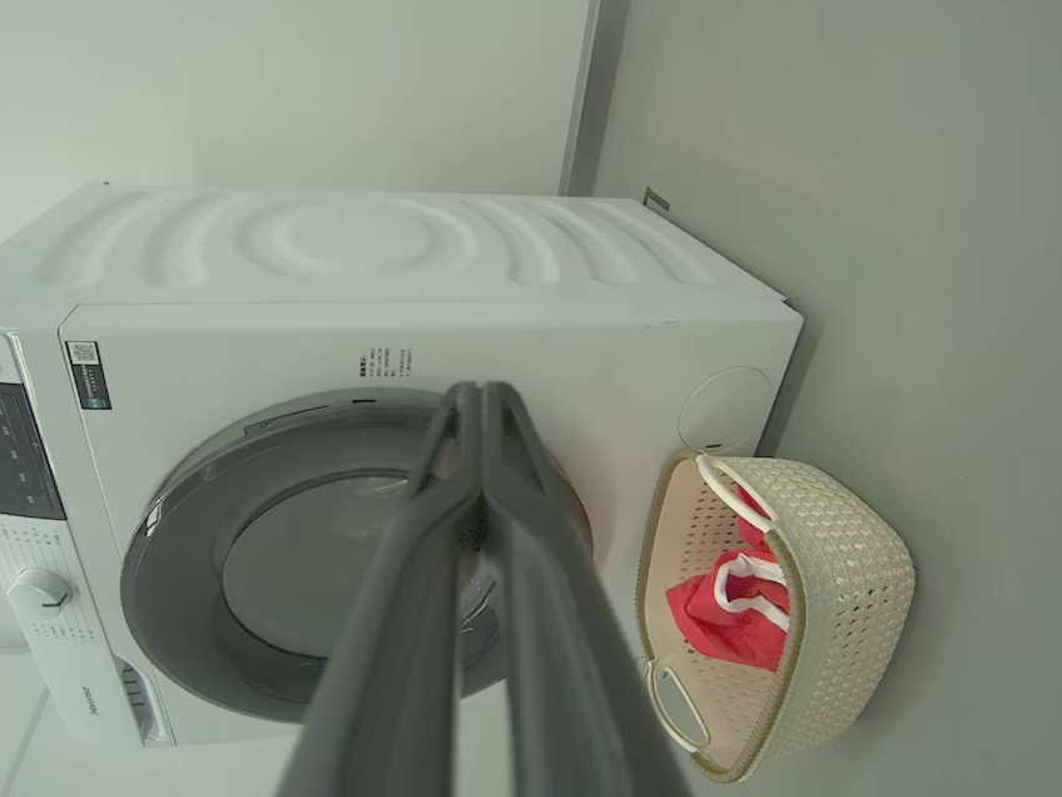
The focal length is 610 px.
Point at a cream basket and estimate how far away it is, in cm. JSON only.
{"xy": [768, 713], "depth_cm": 48.0}
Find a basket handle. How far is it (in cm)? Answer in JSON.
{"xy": [713, 463], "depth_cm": 57.4}
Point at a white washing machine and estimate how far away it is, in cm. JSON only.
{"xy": [194, 354], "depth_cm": 52.5}
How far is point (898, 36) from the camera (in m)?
0.527
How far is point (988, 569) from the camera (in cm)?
44.4
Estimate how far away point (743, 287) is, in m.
0.655
